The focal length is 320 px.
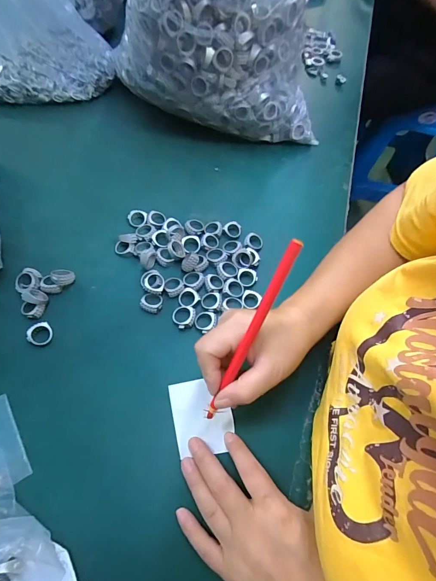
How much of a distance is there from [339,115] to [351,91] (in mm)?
62

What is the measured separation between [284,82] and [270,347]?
38.9 cm

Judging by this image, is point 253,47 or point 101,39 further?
point 101,39

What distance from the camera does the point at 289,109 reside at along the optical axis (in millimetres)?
477

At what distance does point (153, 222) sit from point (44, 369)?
0.703ft

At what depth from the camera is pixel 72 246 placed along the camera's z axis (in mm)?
403

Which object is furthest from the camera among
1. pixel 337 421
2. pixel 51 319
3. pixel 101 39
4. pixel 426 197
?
pixel 101 39

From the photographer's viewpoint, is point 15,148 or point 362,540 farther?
point 15,148

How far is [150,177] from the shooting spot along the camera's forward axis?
1.578ft

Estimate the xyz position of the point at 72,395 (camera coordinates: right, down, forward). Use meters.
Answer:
(-0.141, 0.103, 0.306)

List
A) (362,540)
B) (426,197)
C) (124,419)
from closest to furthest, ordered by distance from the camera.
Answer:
(362,540), (426,197), (124,419)

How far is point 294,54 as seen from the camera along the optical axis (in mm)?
446

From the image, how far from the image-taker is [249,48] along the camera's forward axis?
0.40 metres

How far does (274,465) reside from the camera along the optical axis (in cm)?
29.1

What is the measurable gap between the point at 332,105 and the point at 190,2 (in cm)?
30.7

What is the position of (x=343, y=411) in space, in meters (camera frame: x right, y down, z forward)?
(0.088, 0.086, 0.221)

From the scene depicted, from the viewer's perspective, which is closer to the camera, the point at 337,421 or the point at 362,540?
the point at 362,540

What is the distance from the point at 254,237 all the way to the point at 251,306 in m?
0.10

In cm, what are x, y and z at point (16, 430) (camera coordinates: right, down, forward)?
(-18.4, 12.9, 28.5)

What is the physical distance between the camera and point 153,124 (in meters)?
0.53

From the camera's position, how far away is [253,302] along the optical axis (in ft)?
1.23

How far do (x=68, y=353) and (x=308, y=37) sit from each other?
0.72 meters

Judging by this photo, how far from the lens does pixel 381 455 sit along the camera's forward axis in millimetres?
178
